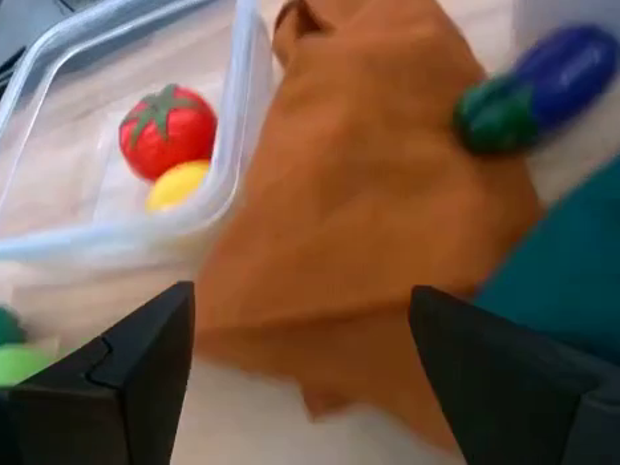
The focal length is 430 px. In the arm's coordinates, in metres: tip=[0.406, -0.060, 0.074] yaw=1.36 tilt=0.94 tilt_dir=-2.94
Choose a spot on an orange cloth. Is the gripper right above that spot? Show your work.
Orange cloth: pixel (377, 213)
Spot straight below the gripper: (353, 339)
Gap right in the picture ≈ 0.015 m
Gap up in the picture ≈ 0.038 m
Picture right, in the arm's axes = (cos(yaw), sin(yaw)) = (cos(1.36), sin(1.36)) = (0.209, 0.978)
Picture up, in the arm's axes = (-sin(yaw), cos(yaw)) = (-0.978, 0.209)
Move = gap right · picture right + gap up · picture up = 0.015 · (0.209, 0.978) + 0.038 · (-0.978, 0.209) = (-0.034, 0.023) m
Goal = tip + move = (0.406, -0.060) + (-0.034, 0.023) = (0.372, -0.037) m
Distance to move = √((-0.034)² + 0.023²) = 0.041 m
Lined up (within 0.02 m)? 0.041 ≥ 0.02, so no
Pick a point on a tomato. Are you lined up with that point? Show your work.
Tomato: pixel (169, 126)
Spot straight below the gripper: (353, 339)
Gap right in the picture ≈ -0.080 m
Gap up in the picture ≈ 0.113 m
Picture right, in the arm's axes = (cos(yaw), sin(yaw)) = (cos(1.36), sin(1.36)) = (0.209, 0.978)
Picture up, in the arm's axes = (-sin(yaw), cos(yaw)) = (-0.978, 0.209)
Move = gap right · picture right + gap up · picture up = -0.080 · (0.209, 0.978) + 0.113 · (-0.978, 0.209) = (-0.127, -0.055) m
Goal = tip + move = (0.406, -0.060) + (-0.127, -0.055) = (0.279, -0.115) m
Distance to move = √((-0.127)² + (-0.055)²) = 0.138 m
Lined up (within 0.02 m)? 0.138 ≥ 0.02, so no
